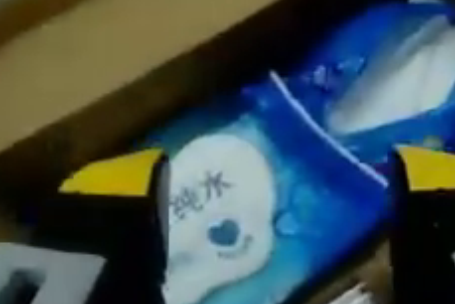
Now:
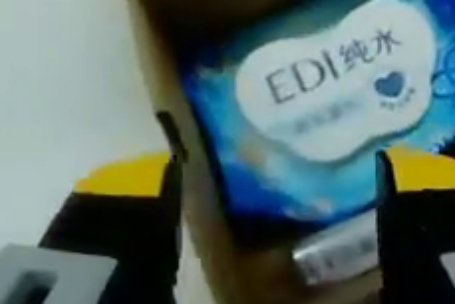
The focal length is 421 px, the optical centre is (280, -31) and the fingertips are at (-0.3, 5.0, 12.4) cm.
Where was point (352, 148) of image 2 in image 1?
[196, 297]
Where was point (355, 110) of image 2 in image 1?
[190, 262]
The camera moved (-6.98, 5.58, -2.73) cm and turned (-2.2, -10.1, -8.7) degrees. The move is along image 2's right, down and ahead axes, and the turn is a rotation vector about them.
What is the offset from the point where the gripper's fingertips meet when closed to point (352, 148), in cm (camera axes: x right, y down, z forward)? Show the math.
Match in image 1: (196, 297)
Lens distortion: too large to triangulate
Depth ≈ 19.2 cm
Right of the camera ≈ 3.6 cm
Down from the camera ≈ 8.8 cm
Offset = (right, down, depth) − fingertips = (3.6, 8.8, 19.2) − (-0.3, 5.0, 12.4) = (3.9, 3.8, 6.8) cm
Would closing now pinch that exact spot? no
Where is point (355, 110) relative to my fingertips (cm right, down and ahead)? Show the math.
Match in image 1: (190, 262)
Lens distortion: too large to triangulate
Depth ≈ 20.1 cm
Right of the camera ≈ 3.8 cm
Down from the camera ≈ 7.1 cm
Offset = (right, down, depth) − fingertips = (3.8, 7.1, 20.1) − (-0.3, 5.0, 12.4) = (4.1, 2.1, 7.7) cm
Would closing now pinch that exact spot? no
